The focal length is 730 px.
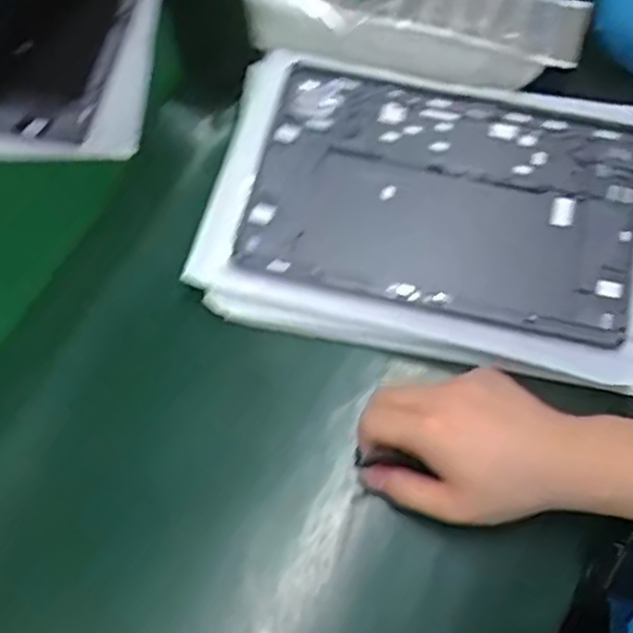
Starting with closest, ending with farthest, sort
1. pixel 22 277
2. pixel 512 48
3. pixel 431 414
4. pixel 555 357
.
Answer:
1. pixel 431 414
2. pixel 555 357
3. pixel 512 48
4. pixel 22 277

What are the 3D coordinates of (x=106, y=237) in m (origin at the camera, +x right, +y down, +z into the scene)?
(-0.162, -0.060, 0.572)

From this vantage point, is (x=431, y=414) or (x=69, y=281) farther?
(x=69, y=281)

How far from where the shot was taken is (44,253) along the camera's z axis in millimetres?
581

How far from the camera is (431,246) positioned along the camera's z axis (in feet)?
1.567

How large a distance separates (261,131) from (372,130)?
3.08 inches

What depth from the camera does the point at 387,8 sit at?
0.545 m

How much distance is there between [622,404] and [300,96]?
12.10 inches

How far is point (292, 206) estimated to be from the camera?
49.9cm

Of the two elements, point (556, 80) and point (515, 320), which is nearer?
point (515, 320)

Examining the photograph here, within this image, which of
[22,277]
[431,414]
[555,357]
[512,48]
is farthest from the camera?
[22,277]

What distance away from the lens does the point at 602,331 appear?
45.8cm

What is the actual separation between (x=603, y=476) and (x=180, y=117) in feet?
1.270

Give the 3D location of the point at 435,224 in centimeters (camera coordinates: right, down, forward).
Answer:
(7.8, -6.0, 48.8)

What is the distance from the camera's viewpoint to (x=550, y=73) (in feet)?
1.720

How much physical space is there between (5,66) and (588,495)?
1.839 ft

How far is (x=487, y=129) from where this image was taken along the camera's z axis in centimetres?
52.4

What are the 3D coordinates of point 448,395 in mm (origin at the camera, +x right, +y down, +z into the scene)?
(71, 43, 396)

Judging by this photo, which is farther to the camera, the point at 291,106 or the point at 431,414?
the point at 291,106

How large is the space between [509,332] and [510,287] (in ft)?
0.093

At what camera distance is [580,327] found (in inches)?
18.09

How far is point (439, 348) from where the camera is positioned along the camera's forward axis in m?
0.464

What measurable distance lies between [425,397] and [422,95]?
0.239 meters
